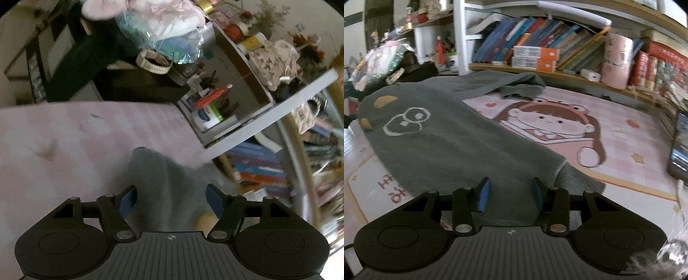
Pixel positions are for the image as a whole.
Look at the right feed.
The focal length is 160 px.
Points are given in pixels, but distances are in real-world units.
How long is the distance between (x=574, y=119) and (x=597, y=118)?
0.058m

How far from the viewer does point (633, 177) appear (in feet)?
0.548

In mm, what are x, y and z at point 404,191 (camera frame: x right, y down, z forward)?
(-118, 54, 146)

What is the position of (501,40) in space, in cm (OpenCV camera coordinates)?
(-3.3, -39.1, 52.0)

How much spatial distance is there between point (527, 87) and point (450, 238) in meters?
0.390

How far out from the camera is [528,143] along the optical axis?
0.547ft

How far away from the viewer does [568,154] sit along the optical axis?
0.212 meters

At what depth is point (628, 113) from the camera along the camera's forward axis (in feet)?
1.076

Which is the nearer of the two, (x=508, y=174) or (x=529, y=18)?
(x=508, y=174)

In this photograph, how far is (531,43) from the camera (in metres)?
0.478

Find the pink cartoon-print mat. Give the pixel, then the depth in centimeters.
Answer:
(623, 150), 21.2 centimeters

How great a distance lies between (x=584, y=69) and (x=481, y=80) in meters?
0.315

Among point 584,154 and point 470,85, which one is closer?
point 584,154

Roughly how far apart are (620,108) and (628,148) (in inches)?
7.49

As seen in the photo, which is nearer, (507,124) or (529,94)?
(507,124)

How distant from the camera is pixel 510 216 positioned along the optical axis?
12.3 centimetres

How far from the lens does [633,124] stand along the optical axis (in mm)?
283

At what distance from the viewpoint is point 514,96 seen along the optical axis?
1.250 ft
